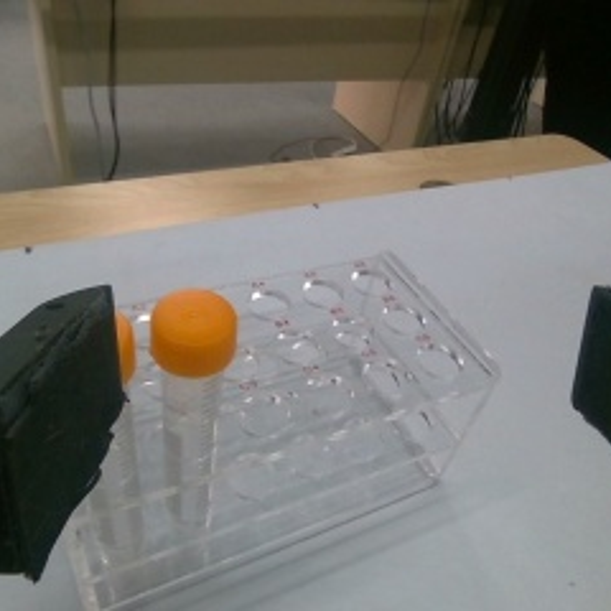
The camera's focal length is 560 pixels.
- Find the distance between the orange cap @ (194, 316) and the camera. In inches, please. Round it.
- I'd estimate 5 in.
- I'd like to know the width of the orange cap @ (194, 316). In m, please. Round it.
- It's about 0.02 m across.
